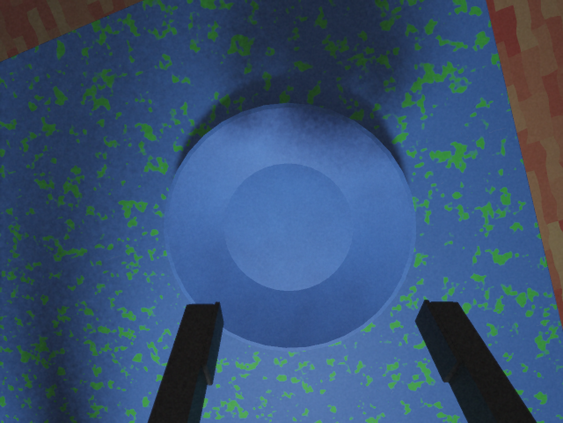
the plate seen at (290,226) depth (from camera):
21.6 centimetres
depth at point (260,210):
21.6 centimetres
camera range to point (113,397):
25.1 centimetres
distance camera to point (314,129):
19.2 centimetres
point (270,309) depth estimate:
21.9 centimetres
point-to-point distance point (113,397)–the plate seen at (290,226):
23.1 centimetres
